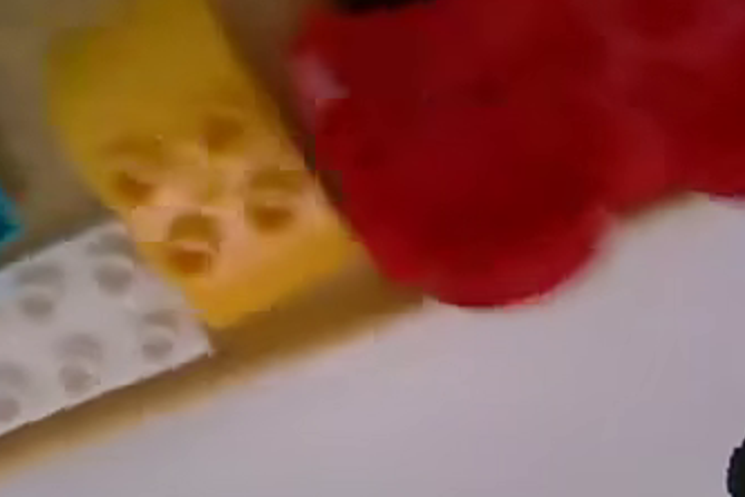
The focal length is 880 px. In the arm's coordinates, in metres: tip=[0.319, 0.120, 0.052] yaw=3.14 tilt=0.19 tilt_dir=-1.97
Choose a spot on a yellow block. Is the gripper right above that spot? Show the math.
Yellow block: pixel (197, 146)
Where the gripper would land: (276, 243)
Gap right in the image ≈ -0.013 m
Gap up in the image ≈ 0.018 m
Image right, in the arm's axes = (cos(yaw), sin(yaw)) = (cos(3.14), sin(3.14)) = (-1.000, 0.002)
Image up, in the arm's axes = (-sin(yaw), cos(yaw)) = (-0.002, -1.000)
Move = gap right × image right + gap up × image up = -0.013 × (-1.000, 0.002) + 0.018 × (-0.002, -1.000) = (0.013, -0.018) m
New position = tip + move = (0.319, 0.120) + (0.013, -0.018) = (0.332, 0.102) m
Distance to move = √(0.013² + (-0.018)²) = 0.022 m
Lined up (within 0.02 m)? 0.022 ≥ 0.02, so no
